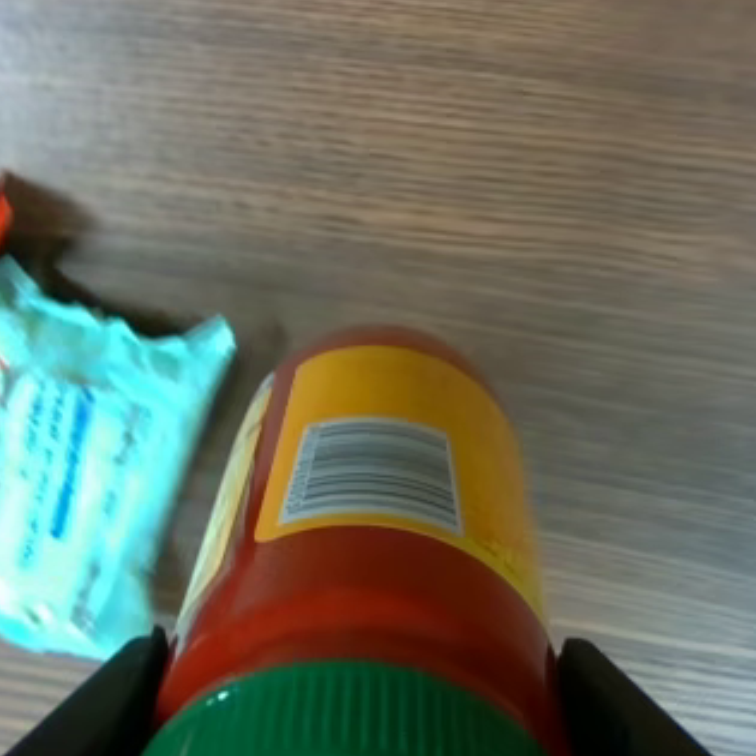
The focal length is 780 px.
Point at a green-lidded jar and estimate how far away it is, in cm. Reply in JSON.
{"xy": [346, 742], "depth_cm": 6.3}
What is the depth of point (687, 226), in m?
0.23
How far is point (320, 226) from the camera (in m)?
0.24
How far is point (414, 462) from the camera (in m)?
0.10
